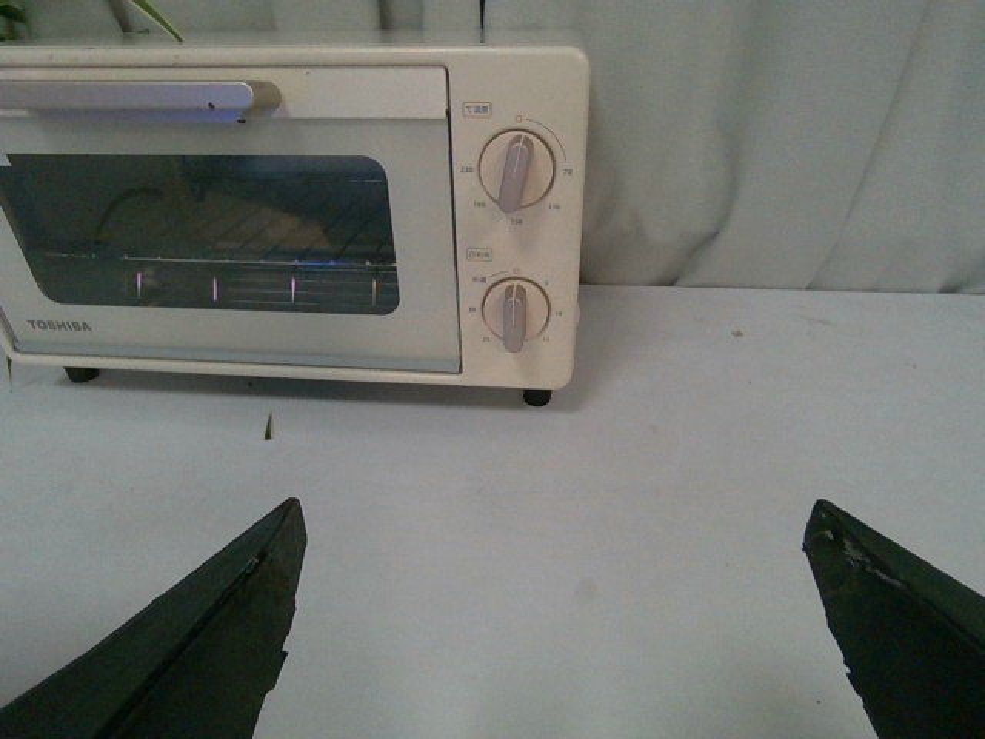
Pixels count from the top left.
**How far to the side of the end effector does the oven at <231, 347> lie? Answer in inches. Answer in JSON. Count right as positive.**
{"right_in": -6.6}

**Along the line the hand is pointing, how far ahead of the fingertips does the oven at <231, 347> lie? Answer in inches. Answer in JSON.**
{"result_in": 10.0}

